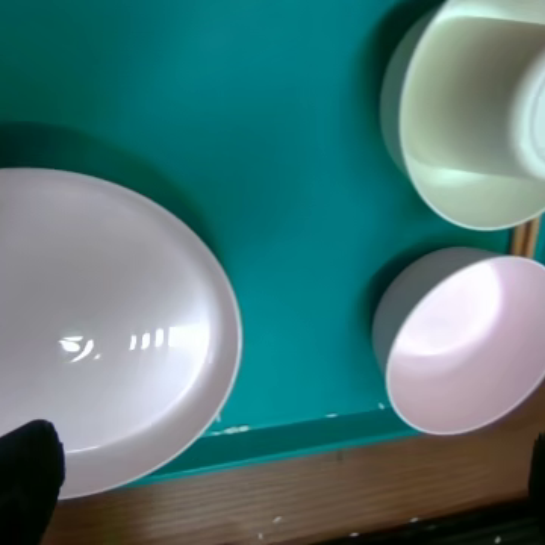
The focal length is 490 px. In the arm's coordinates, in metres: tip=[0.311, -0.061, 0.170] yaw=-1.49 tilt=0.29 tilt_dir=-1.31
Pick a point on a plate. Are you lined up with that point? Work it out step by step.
Plate: at (26, 302)
Going straight down, the gripper lands at: (198, 207)
Gap right in the image ≈ -0.089 m
Gap up in the image ≈ -0.042 m
Image right, in the arm's axes = (cos(yaw), sin(yaw)) = (cos(-1.49), sin(-1.49)) = (0.081, -0.997)
Image up, in the arm's axes = (-sin(yaw), cos(yaw)) = (0.997, 0.081)
Move = gap right × image right + gap up × image up = -0.089 × (0.081, -0.997) + (-0.042) × (0.997, 0.081) = (-0.049, 0.085) m
New position = tip + move = (0.311, -0.061) + (-0.049, 0.085) = (0.262, 0.024) m
Length of the move = √((-0.049)² + 0.085²) = 0.098 m
Lined up (within 0.02 m)? 0.098 ≥ 0.02, so no
